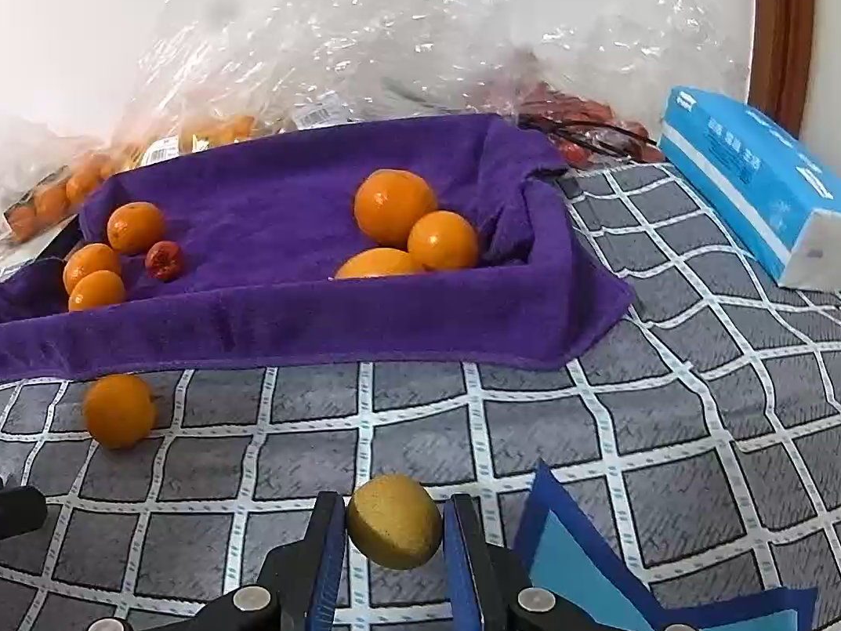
- Told to pick the object farther left in the photo, which should the robot choose: the yellowish-brown round fruit located at (x=391, y=515) or the blue tissue pack?
- The yellowish-brown round fruit
- Is the part of the purple cloth located at (x=260, y=218) lost if only the left half of the frame is kept?
- No
- A box must be placed so both the yellowish-brown round fruit located at (x=391, y=515) and the blue tissue pack are to its right in the image. Which one should it sit just beside, the blue tissue pack or the yellowish-brown round fruit located at (x=391, y=515)?
- The yellowish-brown round fruit
- If the yellowish-brown round fruit located at (x=391, y=515) and the blue tissue pack were slid sideways until both sat on one line of sight from the camera, which would block the view of the other, the blue tissue pack or the yellowish-brown round fruit located at (x=391, y=515)?
- The yellowish-brown round fruit
- To get the yellowish-brown round fruit located at (x=391, y=515) sharp after focusing on the blue tissue pack, would the focus have to move closer in?
- Yes
